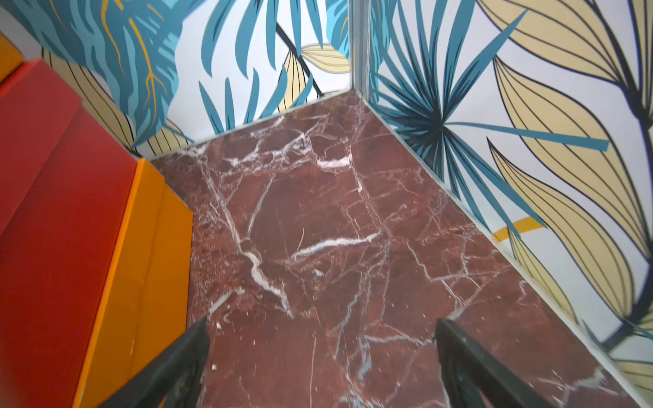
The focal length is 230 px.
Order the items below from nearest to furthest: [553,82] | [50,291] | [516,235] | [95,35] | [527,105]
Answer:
[50,291] < [553,82] < [527,105] < [516,235] < [95,35]

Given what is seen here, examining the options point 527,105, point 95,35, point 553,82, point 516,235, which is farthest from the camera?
point 95,35

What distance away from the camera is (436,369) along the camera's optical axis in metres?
0.236

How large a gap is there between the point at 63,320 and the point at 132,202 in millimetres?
126

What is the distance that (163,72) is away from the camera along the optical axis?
17.08 inches

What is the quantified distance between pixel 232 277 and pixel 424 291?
0.827 ft

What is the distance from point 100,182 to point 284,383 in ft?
0.886

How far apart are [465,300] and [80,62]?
2.197ft

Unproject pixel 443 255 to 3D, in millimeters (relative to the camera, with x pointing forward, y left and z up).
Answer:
(301, -161, -68)

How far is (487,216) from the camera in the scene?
35.5 centimetres

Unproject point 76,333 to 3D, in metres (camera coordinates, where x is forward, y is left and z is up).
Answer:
(0.169, 0.181, -0.092)

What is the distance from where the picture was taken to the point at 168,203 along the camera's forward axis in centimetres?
32.7

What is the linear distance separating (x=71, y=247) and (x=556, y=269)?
1.649 ft

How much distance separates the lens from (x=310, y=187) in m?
0.395

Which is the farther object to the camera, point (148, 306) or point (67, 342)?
point (148, 306)

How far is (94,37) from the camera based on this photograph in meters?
0.371

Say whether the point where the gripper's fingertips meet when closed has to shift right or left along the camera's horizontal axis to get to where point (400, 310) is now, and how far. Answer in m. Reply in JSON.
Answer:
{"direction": "right", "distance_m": 0.094}

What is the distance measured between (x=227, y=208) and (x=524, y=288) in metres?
0.425

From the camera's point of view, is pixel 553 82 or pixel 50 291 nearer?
pixel 50 291

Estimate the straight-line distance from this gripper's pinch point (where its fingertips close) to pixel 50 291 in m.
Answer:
0.202

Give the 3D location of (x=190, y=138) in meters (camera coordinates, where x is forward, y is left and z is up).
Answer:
(0.532, 0.301, 0.135)

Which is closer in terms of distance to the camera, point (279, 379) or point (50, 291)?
point (50, 291)

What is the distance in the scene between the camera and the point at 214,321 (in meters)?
0.289

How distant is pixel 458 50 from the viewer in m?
0.301

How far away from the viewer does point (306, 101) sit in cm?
57.6

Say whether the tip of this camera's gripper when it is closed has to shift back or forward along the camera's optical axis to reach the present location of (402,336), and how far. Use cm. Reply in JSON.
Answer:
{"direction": "forward", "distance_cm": 16.1}

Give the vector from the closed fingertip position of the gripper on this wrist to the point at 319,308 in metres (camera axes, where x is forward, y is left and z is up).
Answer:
(0.187, 0.002, -0.073)
